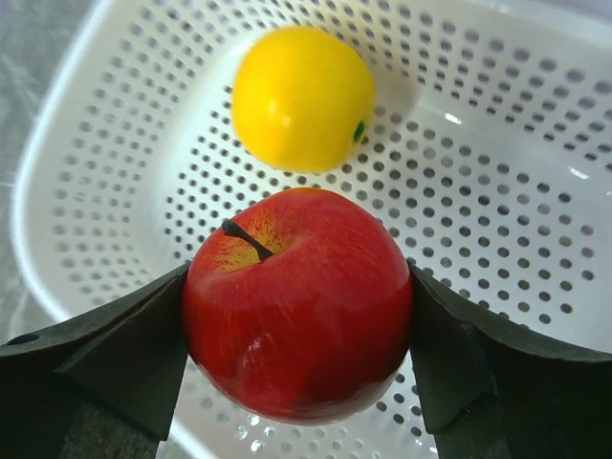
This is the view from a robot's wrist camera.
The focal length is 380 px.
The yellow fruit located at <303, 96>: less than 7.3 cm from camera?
No.

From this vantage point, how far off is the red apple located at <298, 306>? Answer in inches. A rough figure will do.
~4 in.

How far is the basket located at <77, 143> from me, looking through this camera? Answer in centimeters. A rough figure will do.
~24 cm.

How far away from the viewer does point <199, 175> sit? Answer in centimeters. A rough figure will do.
~28 cm.

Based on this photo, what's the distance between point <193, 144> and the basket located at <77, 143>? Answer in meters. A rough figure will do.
~0.08 m.

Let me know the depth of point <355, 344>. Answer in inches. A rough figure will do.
~4 in.

